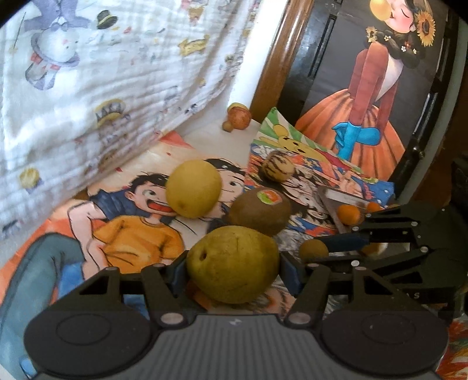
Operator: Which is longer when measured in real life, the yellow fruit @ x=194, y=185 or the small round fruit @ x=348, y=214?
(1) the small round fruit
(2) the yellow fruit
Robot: 2
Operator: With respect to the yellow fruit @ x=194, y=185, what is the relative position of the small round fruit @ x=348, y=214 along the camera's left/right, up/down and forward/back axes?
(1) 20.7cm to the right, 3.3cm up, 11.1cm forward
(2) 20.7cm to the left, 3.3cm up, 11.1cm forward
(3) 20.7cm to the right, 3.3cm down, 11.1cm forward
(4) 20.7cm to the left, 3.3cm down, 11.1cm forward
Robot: 3
